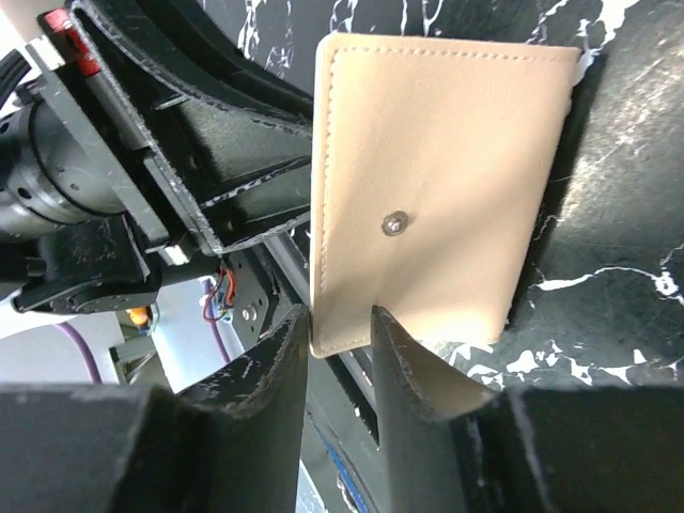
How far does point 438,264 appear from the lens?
0.461 feet

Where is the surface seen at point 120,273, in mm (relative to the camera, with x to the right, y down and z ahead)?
(-160, 9, 295)

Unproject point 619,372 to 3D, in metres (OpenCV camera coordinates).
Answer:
(0.090, 0.037, 0.137)

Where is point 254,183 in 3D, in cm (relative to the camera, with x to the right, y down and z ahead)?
(-3.6, -3.0, 16.3)

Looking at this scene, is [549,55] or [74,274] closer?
[549,55]

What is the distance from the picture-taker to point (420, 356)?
9.5 cm

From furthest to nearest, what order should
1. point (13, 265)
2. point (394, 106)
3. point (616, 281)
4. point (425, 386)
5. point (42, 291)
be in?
point (42, 291) → point (13, 265) → point (616, 281) → point (394, 106) → point (425, 386)

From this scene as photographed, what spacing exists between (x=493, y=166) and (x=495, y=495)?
107 mm

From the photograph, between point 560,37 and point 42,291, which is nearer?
point 560,37

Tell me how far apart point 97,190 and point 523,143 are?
0.166 m

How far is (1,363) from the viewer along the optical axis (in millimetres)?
1337

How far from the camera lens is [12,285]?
22.6cm

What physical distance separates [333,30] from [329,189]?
0.135 m

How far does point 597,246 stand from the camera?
0.133 m

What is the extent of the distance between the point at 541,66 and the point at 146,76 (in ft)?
0.419

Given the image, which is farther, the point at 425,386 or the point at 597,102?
the point at 597,102

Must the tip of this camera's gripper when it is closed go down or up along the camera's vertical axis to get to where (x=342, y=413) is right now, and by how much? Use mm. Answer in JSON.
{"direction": "down", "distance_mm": 85}

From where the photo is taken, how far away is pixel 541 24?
0.433 feet

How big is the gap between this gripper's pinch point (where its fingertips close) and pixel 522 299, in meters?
0.070

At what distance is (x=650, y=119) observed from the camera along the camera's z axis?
115 mm

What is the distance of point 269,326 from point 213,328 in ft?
0.429

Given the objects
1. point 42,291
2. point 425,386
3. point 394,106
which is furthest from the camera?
point 42,291

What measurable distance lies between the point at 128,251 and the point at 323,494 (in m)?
0.242

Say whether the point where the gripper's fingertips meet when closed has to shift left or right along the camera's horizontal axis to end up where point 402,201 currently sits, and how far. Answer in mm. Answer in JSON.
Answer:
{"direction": "right", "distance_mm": 18}

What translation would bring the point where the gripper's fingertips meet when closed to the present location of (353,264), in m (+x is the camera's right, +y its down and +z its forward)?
(0.004, -0.018, -0.019)

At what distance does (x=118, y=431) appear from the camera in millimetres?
32

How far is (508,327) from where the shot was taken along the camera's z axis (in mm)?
168
